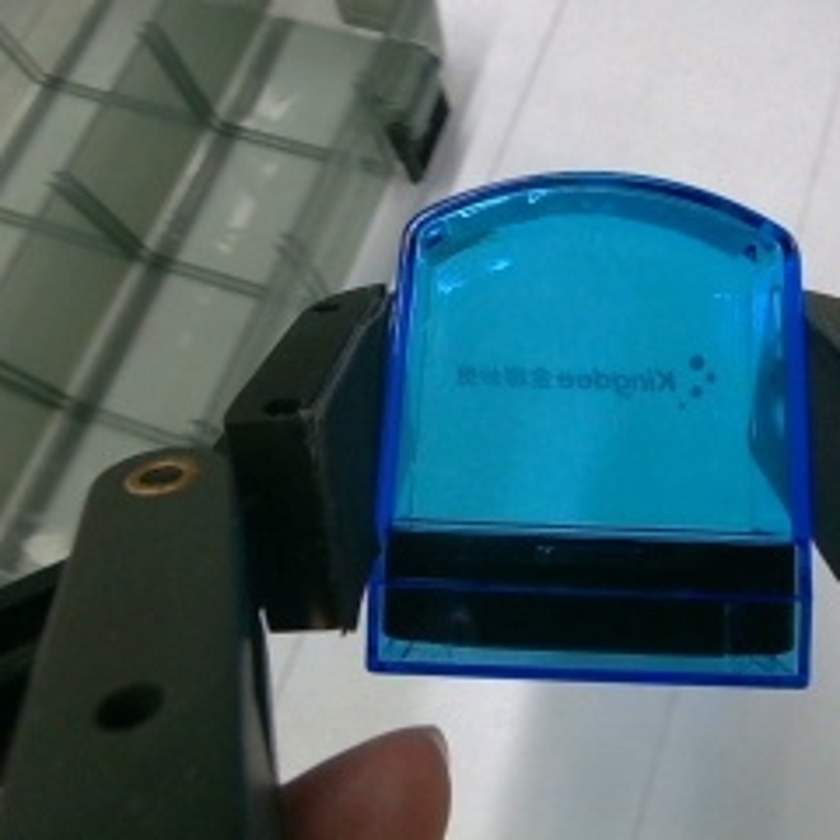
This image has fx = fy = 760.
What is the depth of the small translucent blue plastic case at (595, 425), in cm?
8.8
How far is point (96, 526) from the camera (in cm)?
6.6
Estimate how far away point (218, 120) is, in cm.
23.7
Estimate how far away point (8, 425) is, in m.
0.198
